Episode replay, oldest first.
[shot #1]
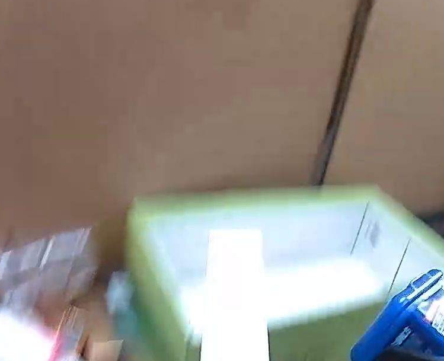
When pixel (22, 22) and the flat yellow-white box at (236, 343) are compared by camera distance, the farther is pixel (22, 22).
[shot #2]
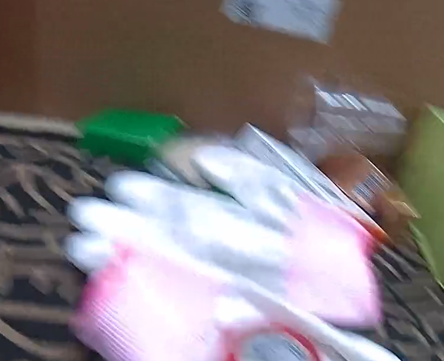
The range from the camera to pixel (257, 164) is 26.8 cm.
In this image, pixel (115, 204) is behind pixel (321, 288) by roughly 4.5 cm.
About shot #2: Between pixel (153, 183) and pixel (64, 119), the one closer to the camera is pixel (153, 183).
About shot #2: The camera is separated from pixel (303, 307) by 22.4 cm.
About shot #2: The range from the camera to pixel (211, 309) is 19.6 cm.
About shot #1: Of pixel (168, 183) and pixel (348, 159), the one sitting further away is pixel (348, 159).
